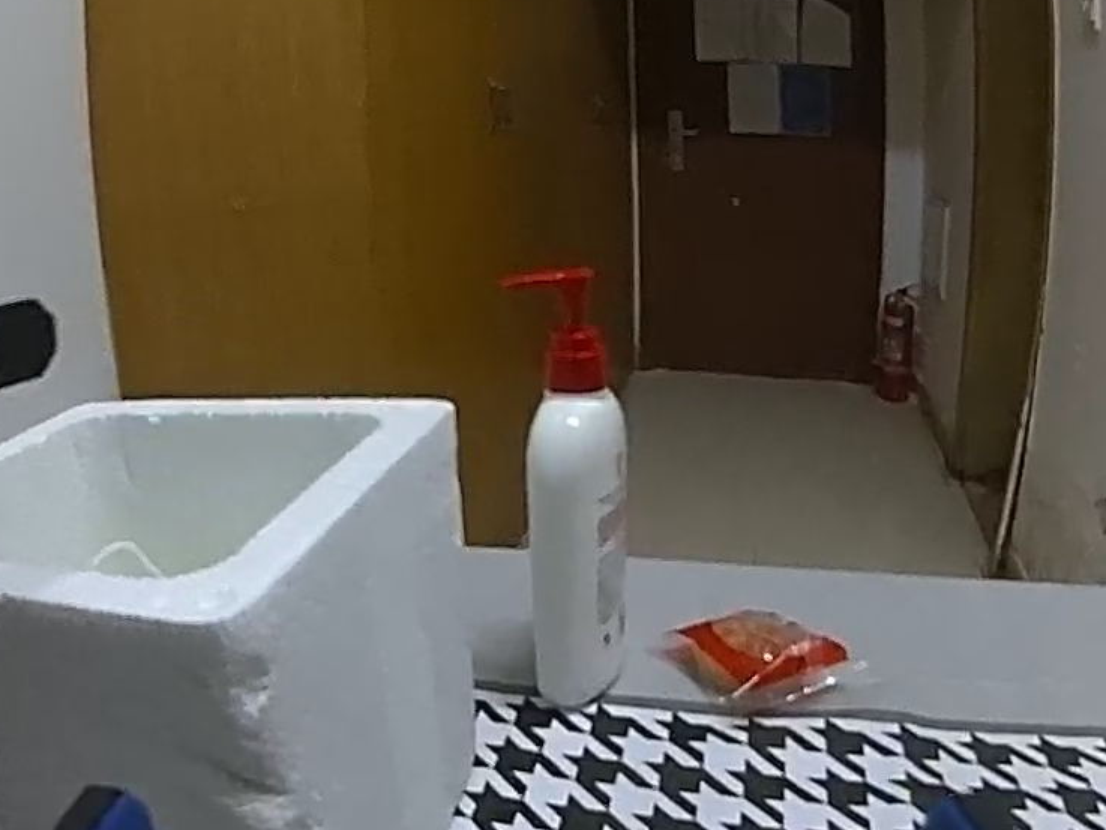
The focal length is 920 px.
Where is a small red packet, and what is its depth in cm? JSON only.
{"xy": [754, 658], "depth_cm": 42.7}
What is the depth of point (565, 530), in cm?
39.9
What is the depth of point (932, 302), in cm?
312.3
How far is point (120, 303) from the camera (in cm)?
160.8
